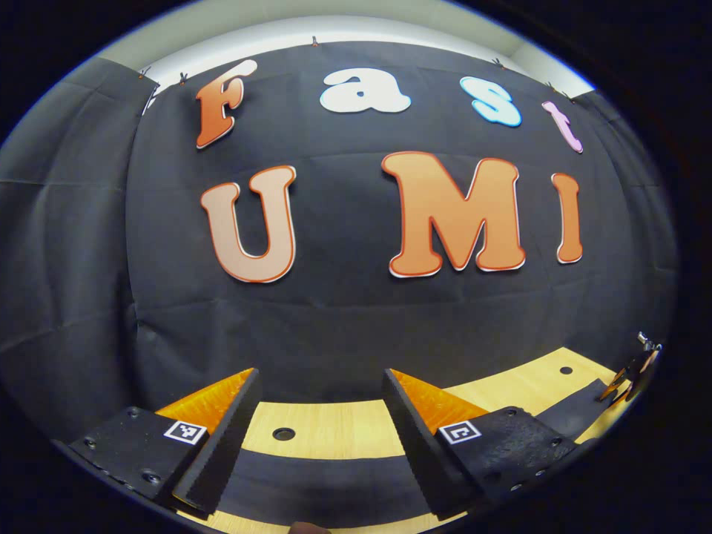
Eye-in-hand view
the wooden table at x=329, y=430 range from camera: 44 centimetres
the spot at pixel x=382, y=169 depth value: 48 centimetres
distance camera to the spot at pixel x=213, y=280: 53 centimetres
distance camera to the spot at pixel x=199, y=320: 53 centimetres
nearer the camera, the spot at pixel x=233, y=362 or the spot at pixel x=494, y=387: the spot at pixel x=494, y=387
